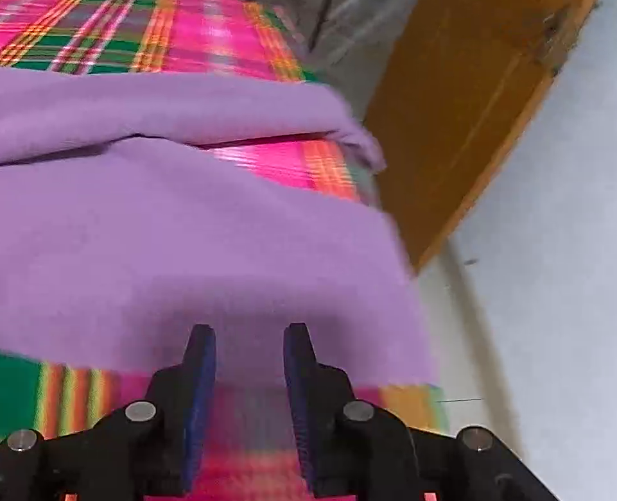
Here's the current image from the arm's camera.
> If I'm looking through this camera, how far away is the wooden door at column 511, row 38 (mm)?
888 mm
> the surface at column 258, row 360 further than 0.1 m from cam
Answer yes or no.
yes
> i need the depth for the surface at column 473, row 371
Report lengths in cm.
118.5 cm
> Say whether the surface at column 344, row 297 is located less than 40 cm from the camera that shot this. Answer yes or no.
yes
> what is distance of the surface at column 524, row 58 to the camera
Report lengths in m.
0.836 m
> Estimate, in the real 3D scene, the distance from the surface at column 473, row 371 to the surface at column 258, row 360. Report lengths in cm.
122.8 cm
